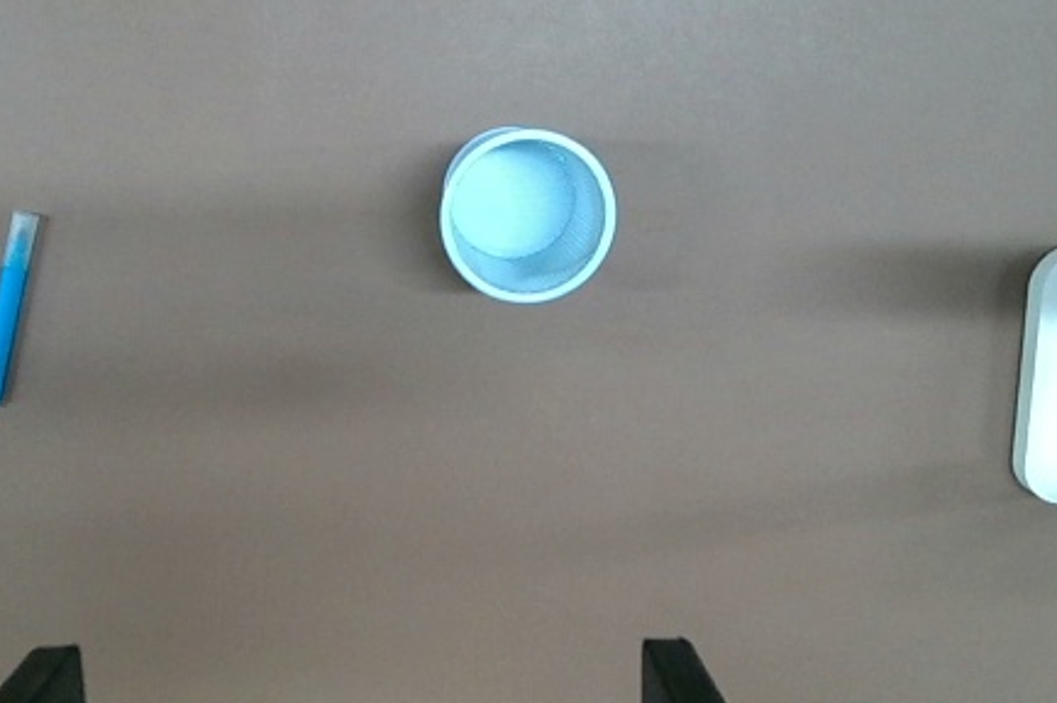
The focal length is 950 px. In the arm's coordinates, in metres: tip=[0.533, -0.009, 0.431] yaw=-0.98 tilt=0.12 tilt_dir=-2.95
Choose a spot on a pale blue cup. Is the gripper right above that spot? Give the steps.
Pale blue cup: pixel (526, 213)
Spot straight below the gripper: (434, 254)
Error right in the picture ≈ 0.056 m
Error up in the picture ≈ 0.025 m
Picture right, in the arm's axes = (cos(yaw), sin(yaw)) = (cos(-0.98), sin(-0.98)) = (0.557, -0.830)
Picture up, in the arm's axes = (-sin(yaw), cos(yaw)) = (0.830, 0.557)
Move = error right * picture right + error up * picture up = 0.056 * (0.557, -0.830) + 0.025 * (0.830, 0.557) = (0.052, -0.033) m
Target = tip + move = (0.533, -0.009) + (0.052, -0.033) = (0.585, -0.042) m
Distance to move = sqrt(0.052^2 + (-0.033)^2) = 0.062 m
Lined up (within 0.02 m)? 0.062 >= 0.02, so no
